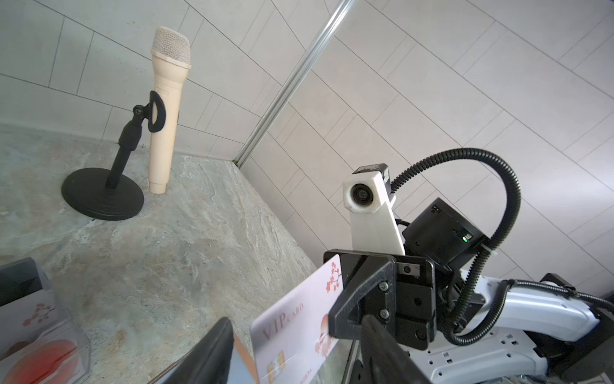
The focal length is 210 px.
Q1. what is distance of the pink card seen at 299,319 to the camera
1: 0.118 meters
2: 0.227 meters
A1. 1

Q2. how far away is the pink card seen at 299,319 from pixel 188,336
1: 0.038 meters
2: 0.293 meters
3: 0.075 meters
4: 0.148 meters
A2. 2

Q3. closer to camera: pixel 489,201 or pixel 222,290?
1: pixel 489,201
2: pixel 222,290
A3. 2

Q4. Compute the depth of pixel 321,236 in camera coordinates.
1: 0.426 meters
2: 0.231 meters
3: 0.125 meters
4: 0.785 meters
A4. 4

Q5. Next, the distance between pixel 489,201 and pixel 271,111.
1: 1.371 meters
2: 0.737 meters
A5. 2

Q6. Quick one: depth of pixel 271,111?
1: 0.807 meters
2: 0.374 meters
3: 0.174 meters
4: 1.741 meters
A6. 1

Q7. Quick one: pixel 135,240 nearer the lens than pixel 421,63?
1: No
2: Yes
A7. 2

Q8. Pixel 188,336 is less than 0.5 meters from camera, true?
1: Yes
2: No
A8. 1

